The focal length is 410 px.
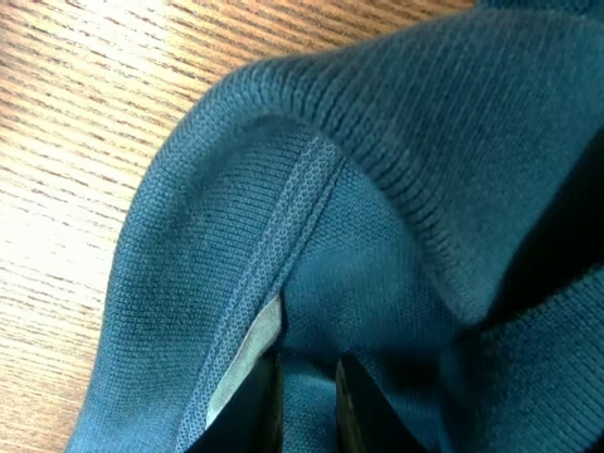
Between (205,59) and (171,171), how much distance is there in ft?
0.081

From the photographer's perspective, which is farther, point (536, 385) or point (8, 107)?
point (8, 107)

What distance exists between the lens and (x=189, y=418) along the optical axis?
102 mm

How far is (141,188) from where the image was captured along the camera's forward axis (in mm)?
76

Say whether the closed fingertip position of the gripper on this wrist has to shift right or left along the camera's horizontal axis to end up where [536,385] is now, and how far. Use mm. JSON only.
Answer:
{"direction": "right", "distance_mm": 36}

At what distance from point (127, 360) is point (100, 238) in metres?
0.029

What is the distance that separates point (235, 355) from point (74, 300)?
4.4 cm

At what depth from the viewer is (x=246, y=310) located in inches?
3.69

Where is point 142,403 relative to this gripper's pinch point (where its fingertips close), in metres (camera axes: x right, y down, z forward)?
(-0.040, 0.009, 0.004)

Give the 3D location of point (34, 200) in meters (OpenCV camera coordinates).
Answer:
(-0.061, -0.006, 0.094)

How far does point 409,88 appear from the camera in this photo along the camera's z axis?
0.051m

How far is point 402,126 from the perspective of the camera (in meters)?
0.050

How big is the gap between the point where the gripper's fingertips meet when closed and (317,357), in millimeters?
5

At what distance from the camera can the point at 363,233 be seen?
87 millimetres

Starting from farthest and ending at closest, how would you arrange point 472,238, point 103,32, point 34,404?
1. point 34,404
2. point 103,32
3. point 472,238

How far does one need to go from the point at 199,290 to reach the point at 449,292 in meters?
0.053

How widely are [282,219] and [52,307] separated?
0.066 m

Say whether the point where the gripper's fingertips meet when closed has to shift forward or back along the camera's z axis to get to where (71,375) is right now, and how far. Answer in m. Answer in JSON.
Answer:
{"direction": "forward", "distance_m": 0.018}

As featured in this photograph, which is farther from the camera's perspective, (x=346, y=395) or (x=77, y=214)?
(x=77, y=214)

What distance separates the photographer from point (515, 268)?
0.062 meters

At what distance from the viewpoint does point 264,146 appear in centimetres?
7.6

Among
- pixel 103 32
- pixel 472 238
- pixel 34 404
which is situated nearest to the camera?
pixel 472 238

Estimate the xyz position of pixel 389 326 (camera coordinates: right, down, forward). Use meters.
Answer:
(0.020, 0.023, 0.095)

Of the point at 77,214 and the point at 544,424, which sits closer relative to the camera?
the point at 544,424

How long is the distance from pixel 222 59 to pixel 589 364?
0.271ft

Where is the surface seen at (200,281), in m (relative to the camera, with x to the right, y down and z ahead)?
(-0.022, 0.012, 0.089)

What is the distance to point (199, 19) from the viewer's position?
7.7 cm
